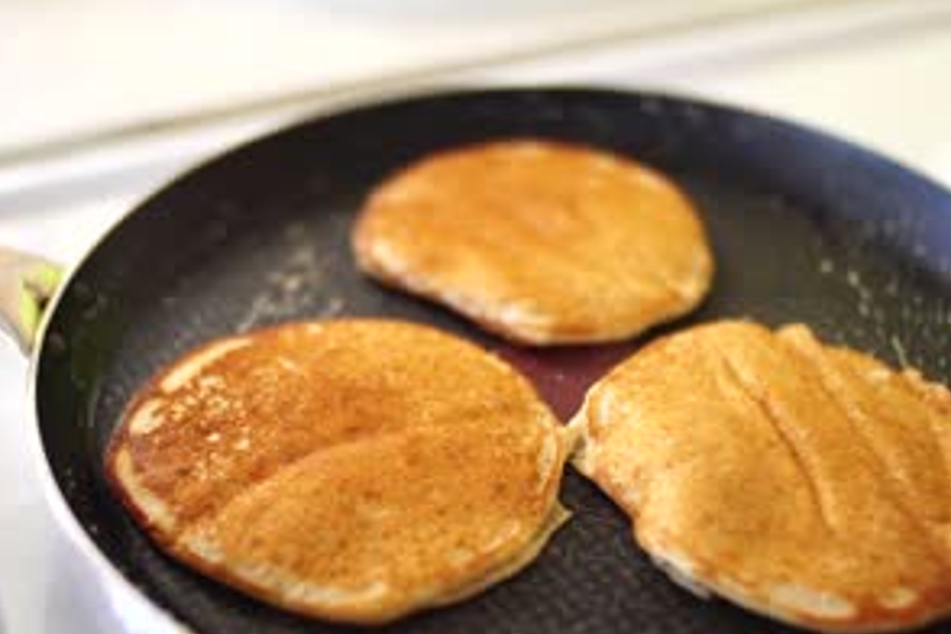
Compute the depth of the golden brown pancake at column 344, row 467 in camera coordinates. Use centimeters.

Looks like 47 centimeters.

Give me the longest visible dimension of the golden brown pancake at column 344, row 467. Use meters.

It comes to about 0.10 meters.

